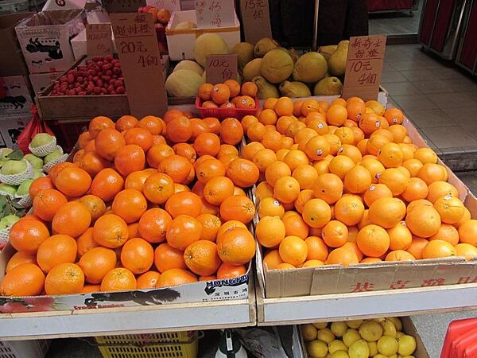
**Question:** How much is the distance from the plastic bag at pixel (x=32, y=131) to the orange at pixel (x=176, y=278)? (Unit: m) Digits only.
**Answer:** 1.07

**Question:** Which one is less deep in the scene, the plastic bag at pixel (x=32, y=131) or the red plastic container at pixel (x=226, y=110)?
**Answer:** red plastic container

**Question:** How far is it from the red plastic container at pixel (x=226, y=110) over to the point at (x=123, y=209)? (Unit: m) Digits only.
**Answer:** 0.56

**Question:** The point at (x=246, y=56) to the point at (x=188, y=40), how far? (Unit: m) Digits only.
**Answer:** 0.28

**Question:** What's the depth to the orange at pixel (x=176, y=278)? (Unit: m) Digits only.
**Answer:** 1.28

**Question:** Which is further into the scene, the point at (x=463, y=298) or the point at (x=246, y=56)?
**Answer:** point at (x=246, y=56)

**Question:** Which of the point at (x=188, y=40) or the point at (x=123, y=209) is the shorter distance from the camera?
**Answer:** point at (x=123, y=209)

